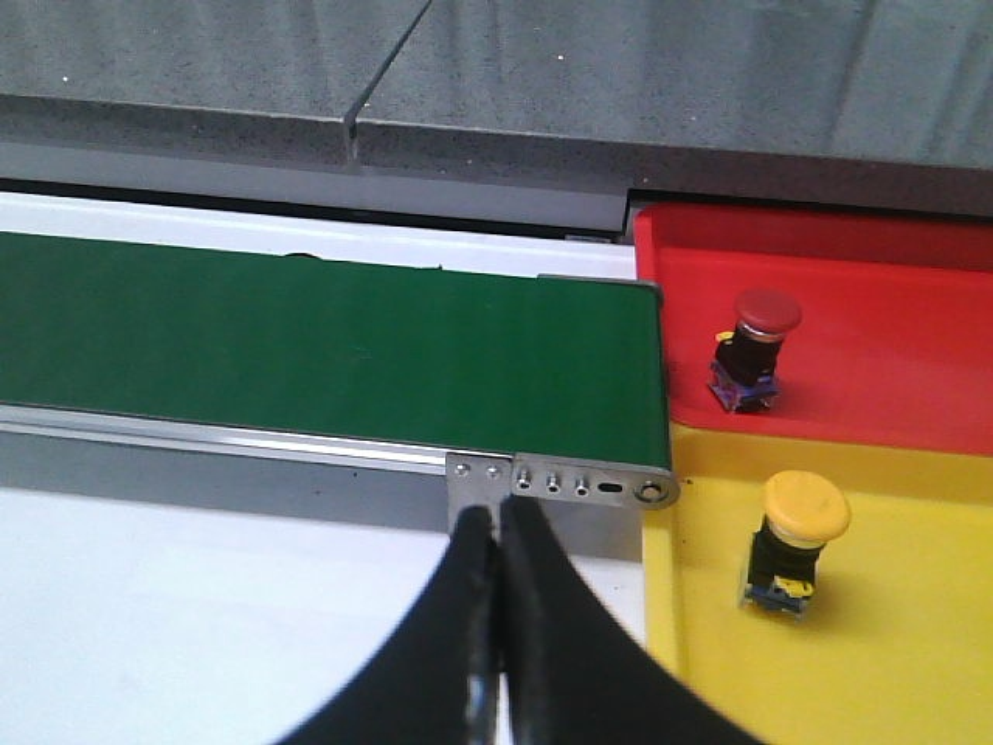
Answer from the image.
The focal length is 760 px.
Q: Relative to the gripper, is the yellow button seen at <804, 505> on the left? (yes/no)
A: no
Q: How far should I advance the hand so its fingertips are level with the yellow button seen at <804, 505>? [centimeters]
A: I'd say 20.0 cm.
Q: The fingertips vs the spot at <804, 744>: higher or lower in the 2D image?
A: In the 2D image, the fingertips appear higher than the spot at <804, 744>.
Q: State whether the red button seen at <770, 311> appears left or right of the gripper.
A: I'd say right.
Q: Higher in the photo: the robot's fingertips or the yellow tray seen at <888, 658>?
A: In the photo, the robot's fingertips appear higher than the yellow tray seen at <888, 658>.
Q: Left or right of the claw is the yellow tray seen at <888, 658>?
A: Right, as far as I can tell.
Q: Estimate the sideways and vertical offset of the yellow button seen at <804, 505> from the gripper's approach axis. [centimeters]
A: Move the gripper 13.5 cm to the right and 11.2 cm down.
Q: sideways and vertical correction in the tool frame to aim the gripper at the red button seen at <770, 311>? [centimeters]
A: To center the red button seen at <770, 311> on the tool axis, the gripper moves 15.6 cm to the right and 6.1 cm down.
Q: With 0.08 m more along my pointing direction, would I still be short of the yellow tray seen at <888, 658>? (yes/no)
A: yes
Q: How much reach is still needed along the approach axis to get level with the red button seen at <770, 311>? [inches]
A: That'd be 12.9 in.
